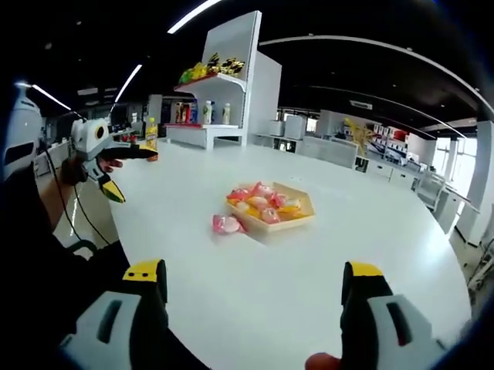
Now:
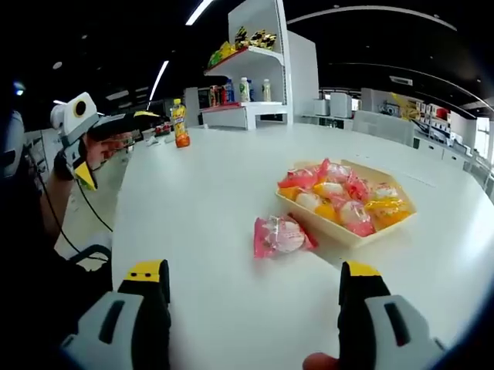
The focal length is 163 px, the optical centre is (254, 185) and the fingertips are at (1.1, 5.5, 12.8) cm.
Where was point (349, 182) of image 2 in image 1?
[272, 197]
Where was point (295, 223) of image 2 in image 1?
[234, 218]
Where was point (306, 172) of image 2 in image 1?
[243, 190]
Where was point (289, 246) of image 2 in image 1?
[231, 229]
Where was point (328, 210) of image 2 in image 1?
[255, 212]
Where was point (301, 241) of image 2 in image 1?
[237, 227]
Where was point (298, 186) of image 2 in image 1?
[237, 199]
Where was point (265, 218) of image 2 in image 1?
[219, 214]
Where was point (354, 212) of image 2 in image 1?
[268, 213]
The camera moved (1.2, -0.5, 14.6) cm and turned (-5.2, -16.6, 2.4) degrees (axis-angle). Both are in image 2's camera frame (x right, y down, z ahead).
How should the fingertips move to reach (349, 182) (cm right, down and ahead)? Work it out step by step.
In image 1: (272, 197)
Lens distortion: too large to triangulate
Depth by eye ≈ 20.4 cm
Right of the camera ≈ 13.5 cm
Down from the camera ≈ -0.4 cm
Offset = (right, down, depth) − fingertips = (13.5, -0.4, 20.4) − (1.1, 5.5, 12.8) = (12.4, -5.9, 7.6) cm
Would the fingertips close on that exact spot? no
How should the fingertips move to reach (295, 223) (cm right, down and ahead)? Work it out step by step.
In image 1: (234, 218)
Lens distortion: small
Without the rotation = (234, 218) rotated by (5.2, 16.6, -2.4) degrees = (283, 203)
Disparity in y = 203 − 223 = -20 px
Pixels from centre = 203 − 185 = 18 px
Depth = (focal length × move down − pixels from centre × move ahead) / disparity = (163 × (-0.5) − 18 × 14.6) / (-20) = (-81.5 − 262.8) / (-20) = -344.3 / (-20) = 17.2 cm
Right of the camera ≈ 4.5 cm
Down from the camera ≈ 4.2 cm
Offset = (right, down, depth) − fingertips = (4.5, 4.2, 17.2) − (1.1, 5.5, 12.8) = (3.4, -1.3, 4.4) cm
Would the fingertips close on that exact spot? no
